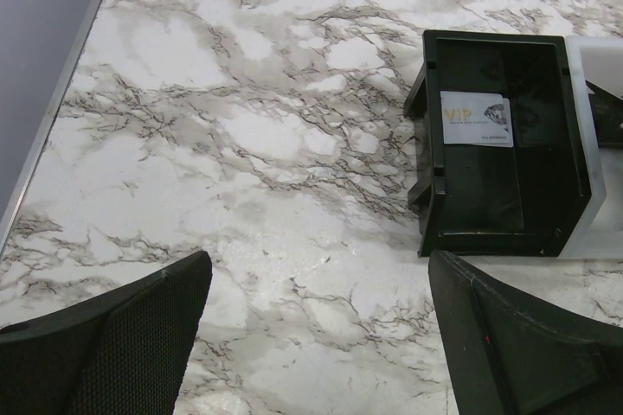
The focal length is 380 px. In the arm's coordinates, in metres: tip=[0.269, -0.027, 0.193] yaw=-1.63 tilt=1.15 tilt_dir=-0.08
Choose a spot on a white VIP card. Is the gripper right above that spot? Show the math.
White VIP card: at (476, 112)
Where the gripper would land: (316, 289)
Gap right in the picture: about 0.154 m
Gap up in the picture: about 0.171 m
Picture right, in the arm's axes = (cos(yaw), sin(yaw)) = (cos(-1.63), sin(-1.63)) = (-0.059, -0.998)
Picture up, in the arm's axes = (-sin(yaw), cos(yaw)) = (0.998, -0.059)
Move = gap right * picture right + gap up * picture up = 0.154 * (-0.059, -0.998) + 0.171 * (0.998, -0.059) = (0.162, -0.164) m
Target = tip + move = (0.269, -0.027) + (0.162, -0.164) = (0.431, -0.191) m
Distance to move = sqrt(0.162^2 + (-0.164)^2) = 0.231 m
Lined up (within 0.02 m)? 0.231 >= 0.02, so no
